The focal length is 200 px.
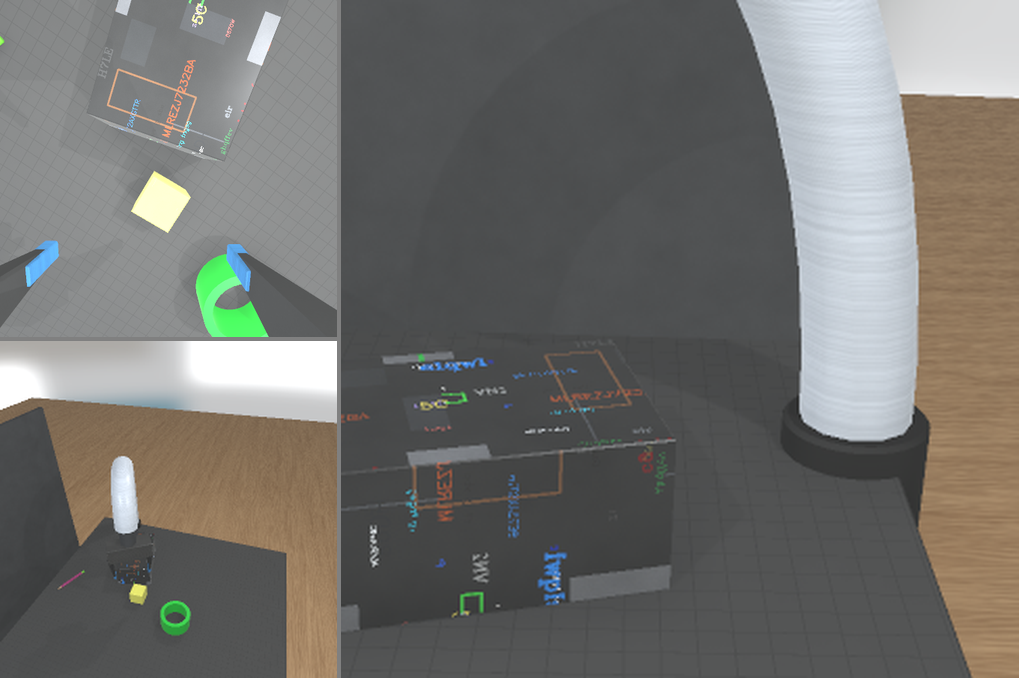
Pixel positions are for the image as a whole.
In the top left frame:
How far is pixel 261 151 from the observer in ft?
0.862

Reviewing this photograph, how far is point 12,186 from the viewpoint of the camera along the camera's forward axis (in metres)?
0.251

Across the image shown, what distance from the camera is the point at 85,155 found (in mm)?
253

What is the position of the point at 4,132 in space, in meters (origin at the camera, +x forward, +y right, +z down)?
(0.245, -0.210, -0.045)

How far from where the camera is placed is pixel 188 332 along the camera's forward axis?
279mm

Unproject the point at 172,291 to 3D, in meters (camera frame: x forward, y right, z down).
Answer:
(0.273, 0.006, 0.178)

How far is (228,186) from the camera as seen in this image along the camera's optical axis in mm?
264

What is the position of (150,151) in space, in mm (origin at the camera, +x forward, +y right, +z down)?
(256, -23, -20)

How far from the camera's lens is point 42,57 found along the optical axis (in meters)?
0.241

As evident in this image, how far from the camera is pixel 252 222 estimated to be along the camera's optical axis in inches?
10.62

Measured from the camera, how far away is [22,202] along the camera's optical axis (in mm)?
253

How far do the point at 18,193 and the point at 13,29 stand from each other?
200 mm

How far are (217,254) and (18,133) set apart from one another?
12.17 inches

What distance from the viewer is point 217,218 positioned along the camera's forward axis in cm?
26.7
